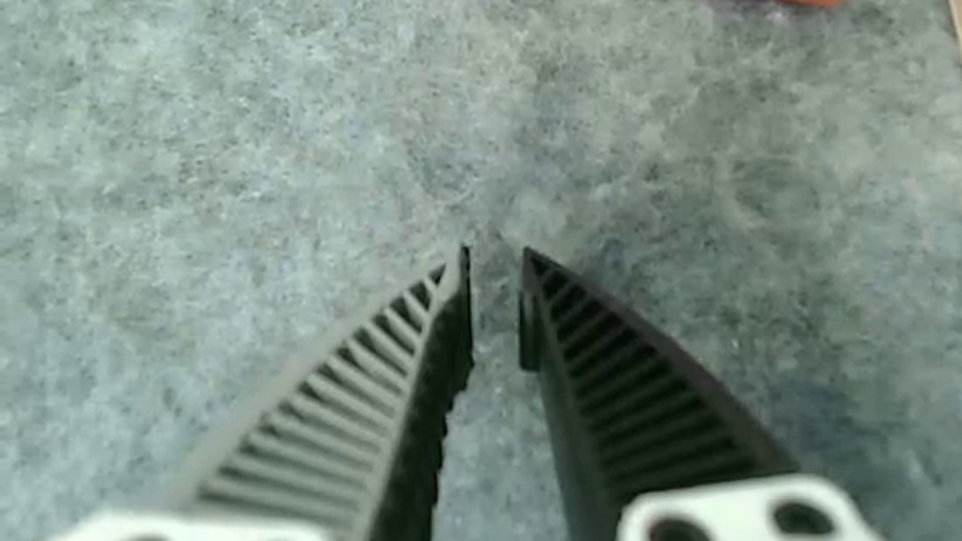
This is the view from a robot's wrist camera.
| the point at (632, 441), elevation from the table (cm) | 5.2 |
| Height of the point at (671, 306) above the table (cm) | 0.0 |
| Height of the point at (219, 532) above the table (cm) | 7.2 |
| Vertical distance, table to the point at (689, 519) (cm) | 6.5 |
